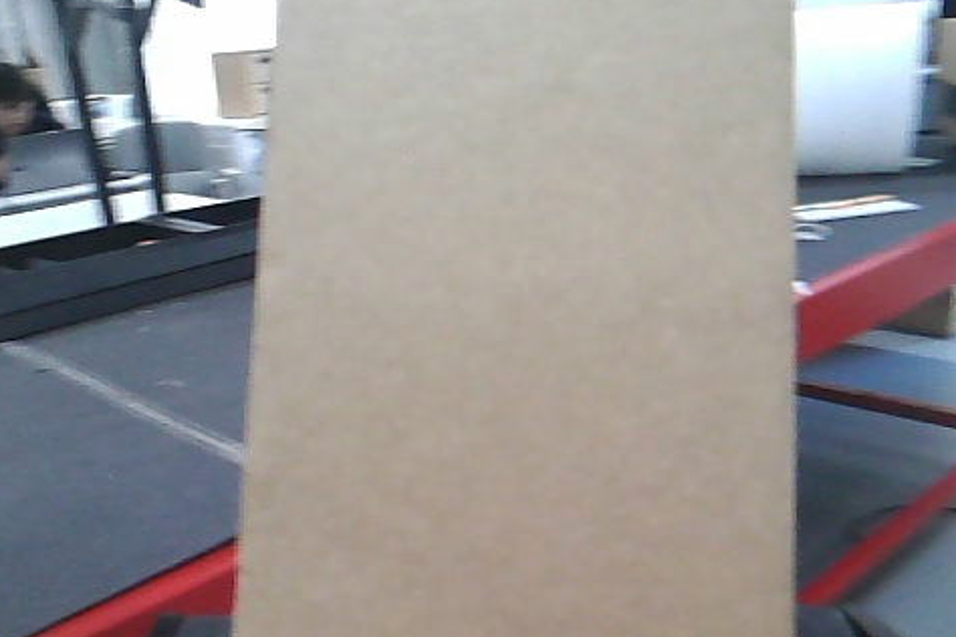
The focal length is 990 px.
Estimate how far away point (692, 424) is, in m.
0.087
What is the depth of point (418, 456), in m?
0.086
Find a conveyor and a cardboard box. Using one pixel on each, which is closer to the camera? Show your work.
Conveyor: pixel (31, 456), depth ~ 103.6 cm
Cardboard box: pixel (527, 359), depth ~ 8.7 cm
Comparison: 8.7 < 103.6
Closer: cardboard box
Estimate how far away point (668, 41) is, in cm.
9.0
